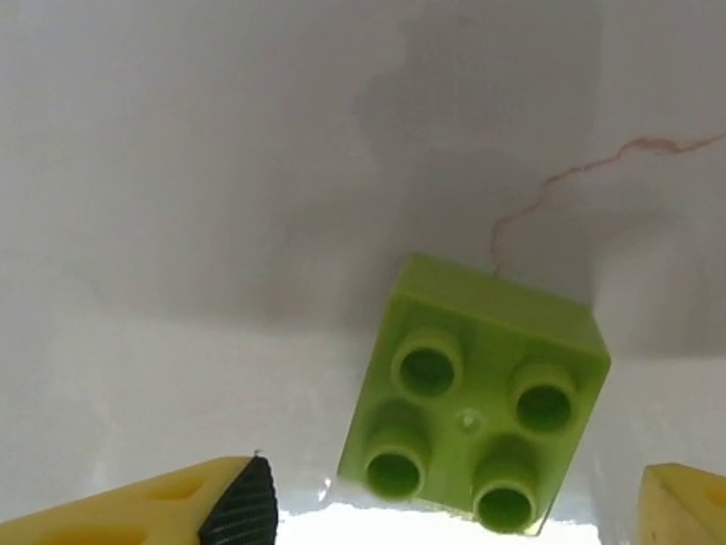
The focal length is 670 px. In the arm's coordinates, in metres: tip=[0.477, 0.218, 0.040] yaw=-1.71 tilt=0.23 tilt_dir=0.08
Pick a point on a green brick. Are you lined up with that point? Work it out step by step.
Green brick: at (485, 370)
Spot straight below the gripper: (461, 486)
Gap right in the image ~ 0.003 m
Gap up in the image ~ 0.018 m
Image right, in the arm's axes = (cos(yaw), sin(yaw)) = (cos(-1.71), sin(-1.71)) = (-0.139, -0.990)
Image up, in the arm's axes = (-sin(yaw), cos(yaw)) = (0.990, -0.139)
Move = gap right * image right + gap up * image up = 0.003 * (-0.139, -0.990) + 0.018 * (0.990, -0.139) = (0.017, -0.005) m
New position = tip + move = (0.477, 0.218) + (0.017, -0.005) = (0.494, 0.213) m
Distance to move = sqrt(0.017**2 + (-0.005)**2) = 0.018 m
Lined up (within 0.02 m)? 0.018 < 0.02, so yes
